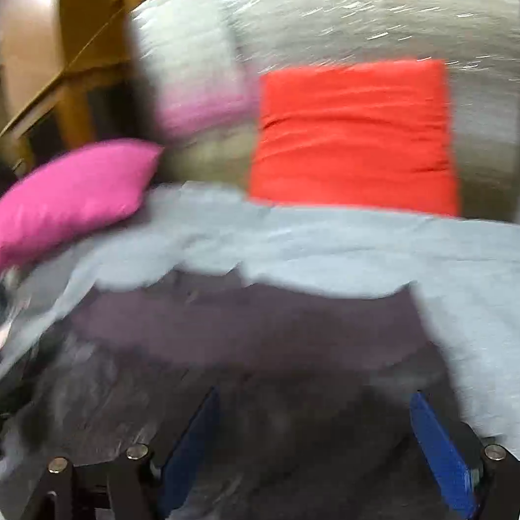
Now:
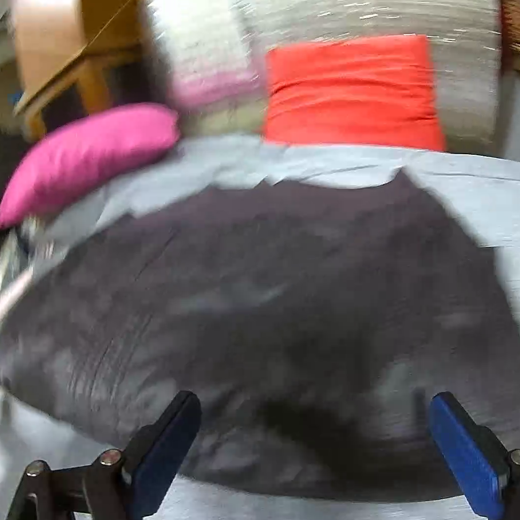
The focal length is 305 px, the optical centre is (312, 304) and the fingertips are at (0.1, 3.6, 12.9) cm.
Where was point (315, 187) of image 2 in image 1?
[298, 294]
